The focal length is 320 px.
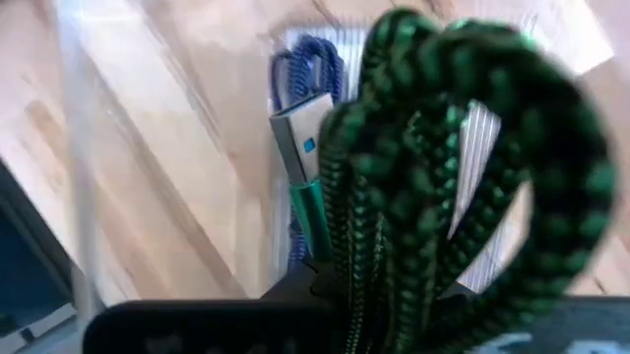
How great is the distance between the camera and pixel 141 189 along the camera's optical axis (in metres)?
0.185

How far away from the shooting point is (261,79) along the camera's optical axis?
0.528 feet

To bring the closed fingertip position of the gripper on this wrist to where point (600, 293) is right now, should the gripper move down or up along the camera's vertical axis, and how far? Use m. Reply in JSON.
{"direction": "down", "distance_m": 0.038}

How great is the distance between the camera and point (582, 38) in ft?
0.438

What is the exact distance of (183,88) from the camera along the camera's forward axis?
0.170 m

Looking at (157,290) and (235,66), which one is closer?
(235,66)

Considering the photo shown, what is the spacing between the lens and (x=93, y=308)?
0.679 ft

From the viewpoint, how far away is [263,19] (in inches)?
6.15

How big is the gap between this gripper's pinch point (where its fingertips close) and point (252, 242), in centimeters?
8.4

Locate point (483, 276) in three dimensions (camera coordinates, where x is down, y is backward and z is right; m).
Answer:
(0.051, -0.159, 0.082)

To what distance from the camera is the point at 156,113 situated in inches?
6.92

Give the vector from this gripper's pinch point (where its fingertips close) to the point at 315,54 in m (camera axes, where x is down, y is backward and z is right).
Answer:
(-0.075, -0.039, -0.013)

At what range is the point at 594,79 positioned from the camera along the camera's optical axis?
135 millimetres

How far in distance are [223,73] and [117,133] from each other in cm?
7.5

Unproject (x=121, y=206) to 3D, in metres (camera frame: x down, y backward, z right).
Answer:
(0.018, -0.190, -0.120)

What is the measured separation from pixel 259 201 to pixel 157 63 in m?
0.093

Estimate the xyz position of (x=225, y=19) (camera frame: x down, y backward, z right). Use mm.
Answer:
(-79, -160, -48)

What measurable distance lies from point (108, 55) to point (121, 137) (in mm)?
46

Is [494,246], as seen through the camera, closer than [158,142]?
Yes

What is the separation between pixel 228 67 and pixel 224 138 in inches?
1.44

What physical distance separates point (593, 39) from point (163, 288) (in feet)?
0.829

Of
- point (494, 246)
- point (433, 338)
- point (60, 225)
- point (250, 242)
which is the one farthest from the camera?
point (60, 225)

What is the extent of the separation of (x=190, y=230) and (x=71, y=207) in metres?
0.084

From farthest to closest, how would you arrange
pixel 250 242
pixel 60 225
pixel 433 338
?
1. pixel 60 225
2. pixel 250 242
3. pixel 433 338

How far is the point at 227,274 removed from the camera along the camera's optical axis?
0.597 ft

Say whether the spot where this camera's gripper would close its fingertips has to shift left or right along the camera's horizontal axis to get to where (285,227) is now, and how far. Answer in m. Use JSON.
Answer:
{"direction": "left", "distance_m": 0.029}
